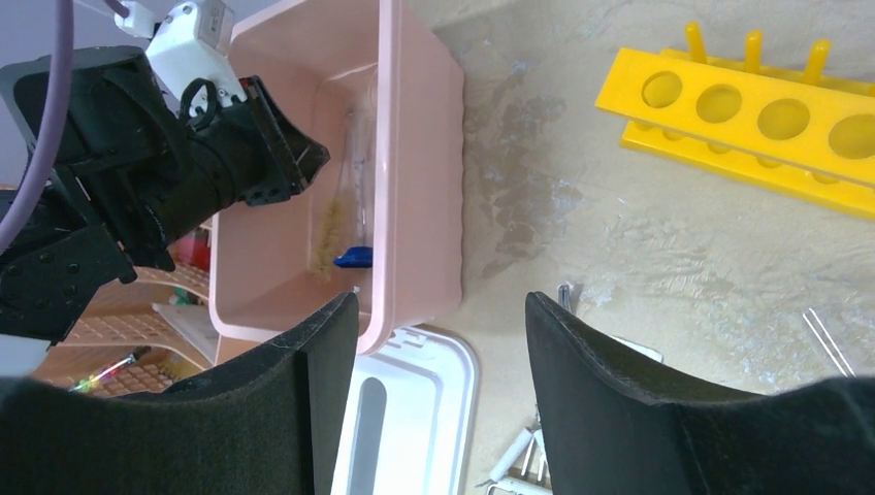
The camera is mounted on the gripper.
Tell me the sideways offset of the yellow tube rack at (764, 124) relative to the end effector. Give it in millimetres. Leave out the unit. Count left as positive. -171
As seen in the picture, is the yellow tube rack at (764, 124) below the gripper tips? no
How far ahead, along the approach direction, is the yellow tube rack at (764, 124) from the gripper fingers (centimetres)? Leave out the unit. 12.0
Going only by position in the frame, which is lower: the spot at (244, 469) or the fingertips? the spot at (244, 469)
